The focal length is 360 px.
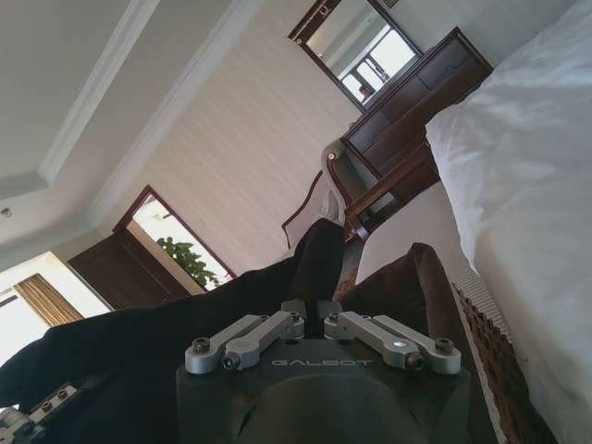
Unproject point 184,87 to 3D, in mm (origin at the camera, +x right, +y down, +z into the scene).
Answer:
(-1083, -1401, 3651)

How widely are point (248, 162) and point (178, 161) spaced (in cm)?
83.5

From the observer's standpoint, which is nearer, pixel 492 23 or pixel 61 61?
pixel 61 61

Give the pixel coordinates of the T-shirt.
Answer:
(309, 264)

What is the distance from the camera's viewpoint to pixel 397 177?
1.599m

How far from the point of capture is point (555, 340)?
21.5 centimetres

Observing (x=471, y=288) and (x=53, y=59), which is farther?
(x=53, y=59)

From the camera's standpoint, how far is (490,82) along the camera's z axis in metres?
1.213

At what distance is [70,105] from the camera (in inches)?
112.13

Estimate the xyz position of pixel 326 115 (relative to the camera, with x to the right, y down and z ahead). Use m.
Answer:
(0.336, -1.053, 3.446)

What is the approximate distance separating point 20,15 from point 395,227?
7.501ft

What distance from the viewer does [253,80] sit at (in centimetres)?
352.0

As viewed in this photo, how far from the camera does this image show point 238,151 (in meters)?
3.801

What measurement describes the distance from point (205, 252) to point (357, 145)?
251.1 cm

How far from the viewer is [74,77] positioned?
262.5 cm

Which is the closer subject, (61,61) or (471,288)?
(471,288)

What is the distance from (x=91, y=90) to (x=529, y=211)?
10.530 feet

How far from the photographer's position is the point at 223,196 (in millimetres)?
4013
